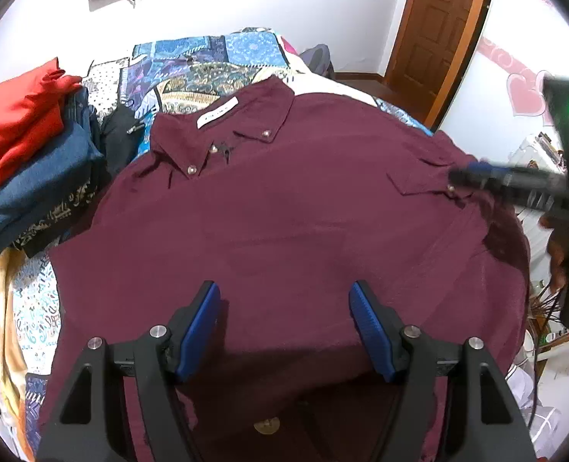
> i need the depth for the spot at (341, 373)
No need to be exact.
11 centimeters
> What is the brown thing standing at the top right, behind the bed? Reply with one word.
Door
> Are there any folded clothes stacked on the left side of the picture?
Yes, there's a stack there.
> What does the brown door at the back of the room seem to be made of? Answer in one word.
Wood
